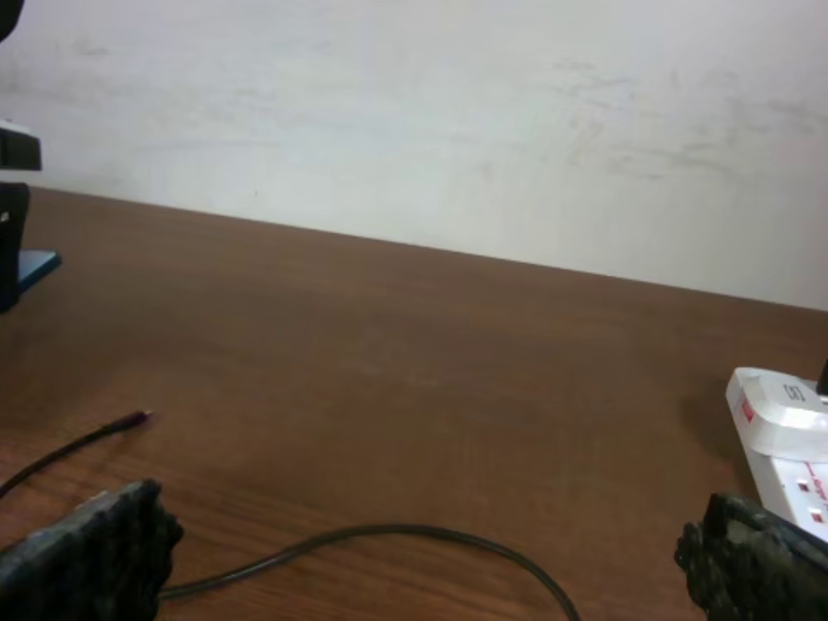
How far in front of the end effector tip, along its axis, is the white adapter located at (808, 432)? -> ~19.8cm.
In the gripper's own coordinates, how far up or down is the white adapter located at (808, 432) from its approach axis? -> Down by 13.1cm.
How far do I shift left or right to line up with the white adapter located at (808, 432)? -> Right by 21.8cm.
